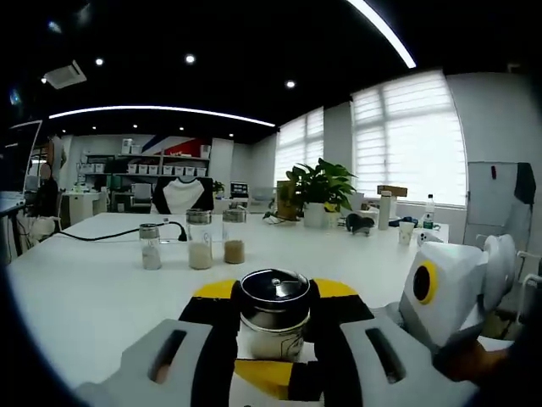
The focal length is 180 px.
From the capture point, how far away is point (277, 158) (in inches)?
172.74

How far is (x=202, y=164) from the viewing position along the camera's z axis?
187.03 inches

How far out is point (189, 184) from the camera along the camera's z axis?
116.0cm

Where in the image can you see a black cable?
(118, 234)

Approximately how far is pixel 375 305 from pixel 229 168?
5.289 metres

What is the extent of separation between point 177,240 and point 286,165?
369.3cm

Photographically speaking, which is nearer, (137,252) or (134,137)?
(137,252)

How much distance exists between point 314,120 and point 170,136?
4.123 m

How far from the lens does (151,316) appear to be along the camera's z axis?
0.152 metres

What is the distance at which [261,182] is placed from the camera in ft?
16.470

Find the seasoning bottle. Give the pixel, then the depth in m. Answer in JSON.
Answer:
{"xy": [273, 315], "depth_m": 0.084}

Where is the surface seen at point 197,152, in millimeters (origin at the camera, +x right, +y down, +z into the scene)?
(-2356, -1481, 4795)

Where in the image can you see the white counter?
(93, 297)

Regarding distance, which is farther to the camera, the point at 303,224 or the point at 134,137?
the point at 134,137

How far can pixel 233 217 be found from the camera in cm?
37.9

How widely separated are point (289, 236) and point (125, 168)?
12.191ft

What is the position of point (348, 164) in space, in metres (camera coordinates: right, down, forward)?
(1.095, -0.565, 2.526)

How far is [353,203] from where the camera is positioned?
1.341 metres

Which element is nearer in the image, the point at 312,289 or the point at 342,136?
the point at 312,289

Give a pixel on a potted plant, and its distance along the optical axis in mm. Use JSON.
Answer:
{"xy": [320, 191], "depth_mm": 873}

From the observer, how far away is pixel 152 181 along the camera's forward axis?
4.018m
